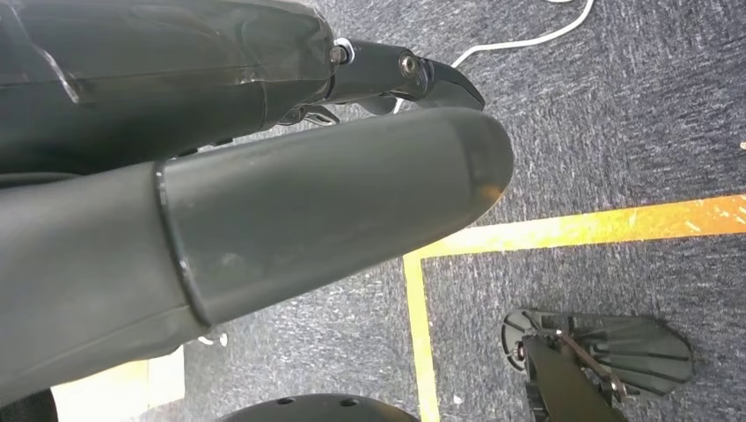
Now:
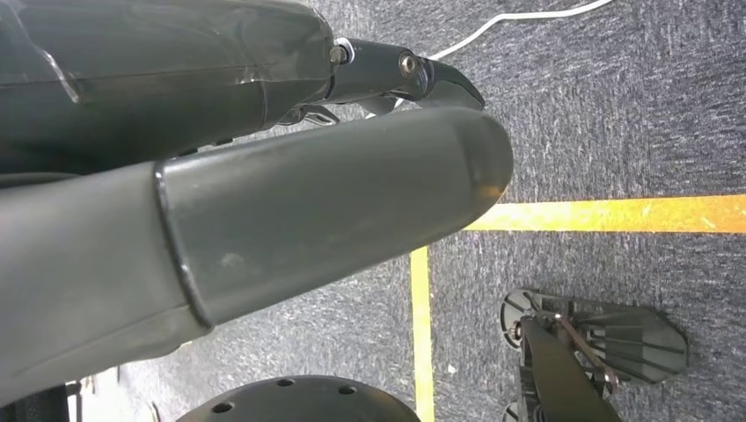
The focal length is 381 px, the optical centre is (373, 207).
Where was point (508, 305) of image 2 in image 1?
[508, 326]
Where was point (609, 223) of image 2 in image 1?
[598, 235]
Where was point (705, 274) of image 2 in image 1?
[698, 278]
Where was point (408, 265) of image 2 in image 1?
[405, 295]
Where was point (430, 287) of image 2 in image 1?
[428, 316]
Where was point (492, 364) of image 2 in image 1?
[498, 390]
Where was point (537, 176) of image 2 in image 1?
[523, 195]
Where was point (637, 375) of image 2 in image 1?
[645, 388]
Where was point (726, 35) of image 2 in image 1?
[682, 51]
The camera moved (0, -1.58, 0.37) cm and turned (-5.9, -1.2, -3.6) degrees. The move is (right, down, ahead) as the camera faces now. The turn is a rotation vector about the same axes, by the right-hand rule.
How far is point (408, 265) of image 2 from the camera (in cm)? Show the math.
In image 1: (405, 295)
Lens distortion: small
With the camera's turn undone = (405, 295) rotated by (5.9, 1.2, 3.6) degrees = (408, 257)
Parallax in y = 257 - 265 = -8 px, too small to triangulate
Depth by eye ≈ 74.5 cm
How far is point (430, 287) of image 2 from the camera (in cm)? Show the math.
In image 1: (428, 316)
Lens distortion: small
With the camera's turn undone = (428, 316) rotated by (5.9, 1.2, 3.6) degrees = (429, 278)
Parallax in y = 278 - 287 = -9 px, too small to triangulate
Depth by eye ≈ 70.3 cm
